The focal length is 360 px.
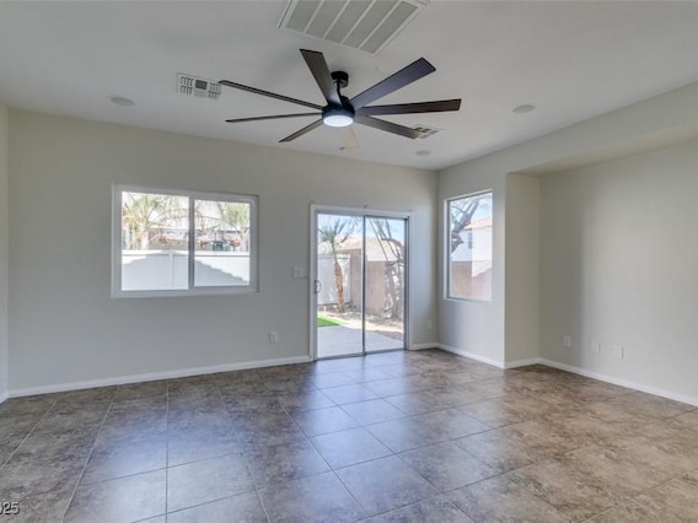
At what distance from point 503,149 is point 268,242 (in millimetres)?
3216

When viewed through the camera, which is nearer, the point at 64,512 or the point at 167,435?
the point at 64,512

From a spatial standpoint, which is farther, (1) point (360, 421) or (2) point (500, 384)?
(2) point (500, 384)

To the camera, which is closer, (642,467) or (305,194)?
(642,467)

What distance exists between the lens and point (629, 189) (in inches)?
157

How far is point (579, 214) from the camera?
4.46 metres

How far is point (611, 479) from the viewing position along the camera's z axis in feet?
7.44

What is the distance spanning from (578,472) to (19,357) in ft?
15.9

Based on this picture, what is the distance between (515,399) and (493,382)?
20.3 inches

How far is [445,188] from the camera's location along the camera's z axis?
18.6ft

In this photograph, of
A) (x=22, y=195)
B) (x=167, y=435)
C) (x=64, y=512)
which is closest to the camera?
(x=64, y=512)

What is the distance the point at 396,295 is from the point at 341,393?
2219 millimetres

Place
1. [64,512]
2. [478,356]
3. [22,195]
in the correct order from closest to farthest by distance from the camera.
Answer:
1. [64,512]
2. [22,195]
3. [478,356]

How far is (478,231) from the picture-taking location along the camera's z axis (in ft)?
16.9

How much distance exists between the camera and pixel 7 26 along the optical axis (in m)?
2.26

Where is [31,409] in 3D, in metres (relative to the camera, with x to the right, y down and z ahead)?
(-2.83, 1.32, 3.19)

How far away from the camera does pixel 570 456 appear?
2.54 meters

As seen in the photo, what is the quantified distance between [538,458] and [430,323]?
3.27m

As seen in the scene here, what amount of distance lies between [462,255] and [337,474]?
3.90 m

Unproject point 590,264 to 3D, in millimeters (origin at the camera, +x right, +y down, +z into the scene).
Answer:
(2850, 36, 4351)

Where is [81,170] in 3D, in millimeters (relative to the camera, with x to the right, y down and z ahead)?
(-2769, -948, 3724)

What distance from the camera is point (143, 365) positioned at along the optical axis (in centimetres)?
398

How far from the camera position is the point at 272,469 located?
7.62ft
